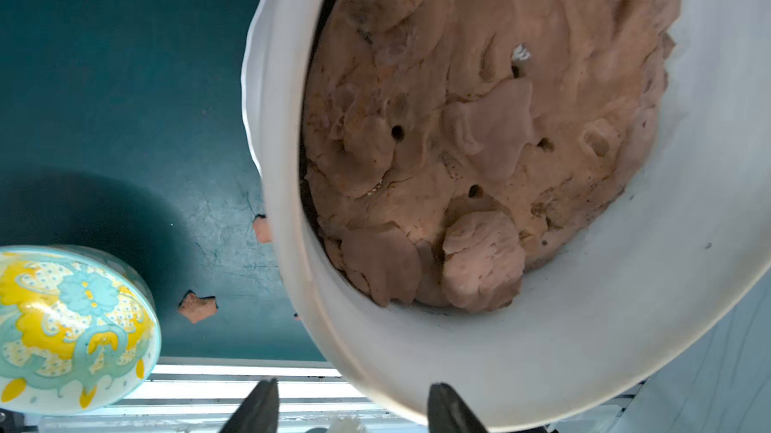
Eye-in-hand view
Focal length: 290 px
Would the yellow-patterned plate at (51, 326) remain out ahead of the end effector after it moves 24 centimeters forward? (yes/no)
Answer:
No.
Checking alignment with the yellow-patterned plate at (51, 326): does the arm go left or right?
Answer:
Left.
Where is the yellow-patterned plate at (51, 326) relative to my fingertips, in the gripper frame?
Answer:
Left 24.0 centimeters, down 7.6 centimeters, forward 11.2 centimeters.
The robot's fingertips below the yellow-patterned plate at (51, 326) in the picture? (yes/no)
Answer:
Yes.
